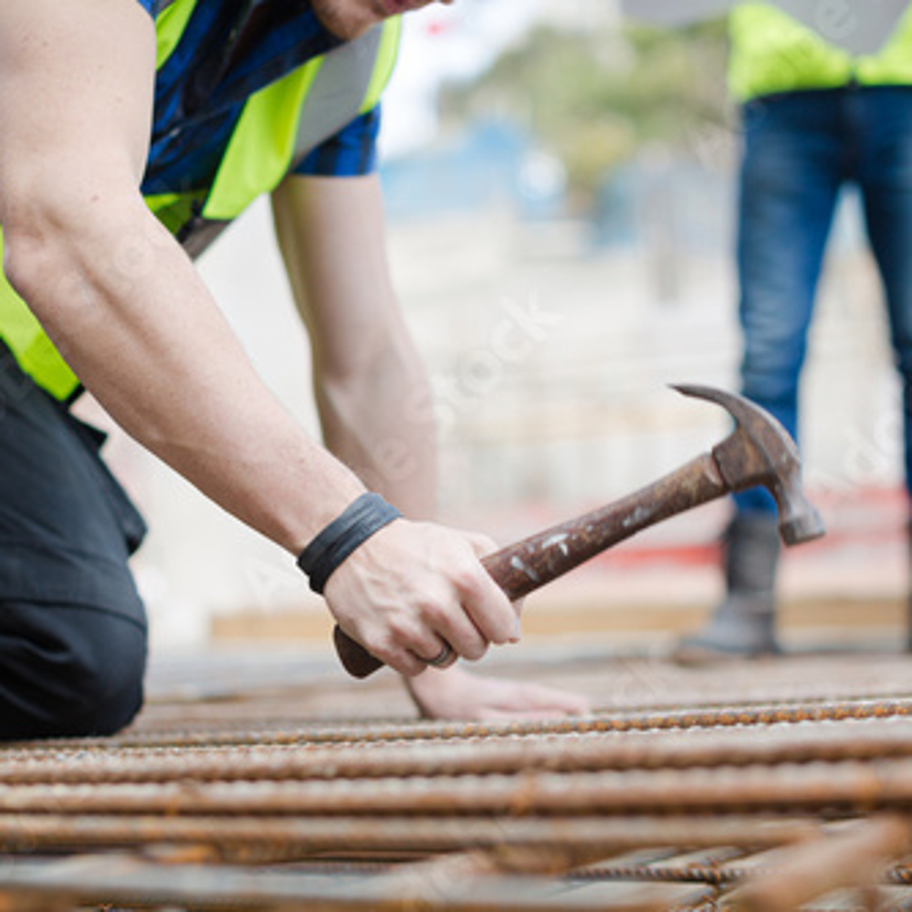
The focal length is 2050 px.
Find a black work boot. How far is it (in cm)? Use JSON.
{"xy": [743, 595], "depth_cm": 375.5}
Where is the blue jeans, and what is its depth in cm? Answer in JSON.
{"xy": [902, 247], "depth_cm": 378.2}
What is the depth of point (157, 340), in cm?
200.0
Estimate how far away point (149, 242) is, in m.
2.022
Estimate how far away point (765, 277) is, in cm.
381.8
